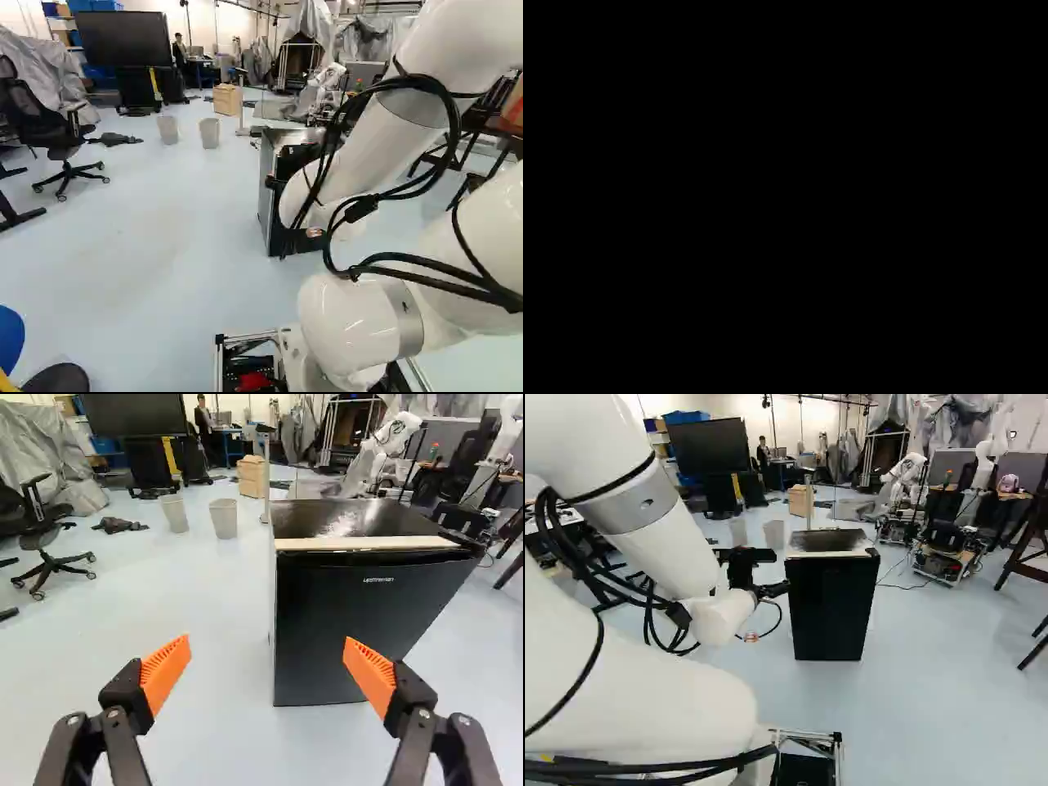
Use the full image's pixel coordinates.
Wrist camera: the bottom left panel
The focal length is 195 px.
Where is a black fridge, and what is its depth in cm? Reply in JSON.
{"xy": [368, 632], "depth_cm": 56.5}
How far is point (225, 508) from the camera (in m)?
1.96
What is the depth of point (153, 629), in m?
1.24
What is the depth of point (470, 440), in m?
1.68
